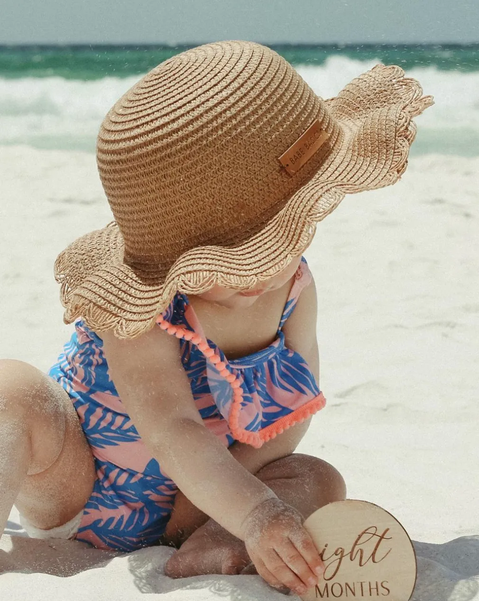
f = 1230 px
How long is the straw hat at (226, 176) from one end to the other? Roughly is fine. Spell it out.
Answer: Twenty-nine centimetres
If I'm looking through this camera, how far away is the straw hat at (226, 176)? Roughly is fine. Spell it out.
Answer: Eighty-seven centimetres
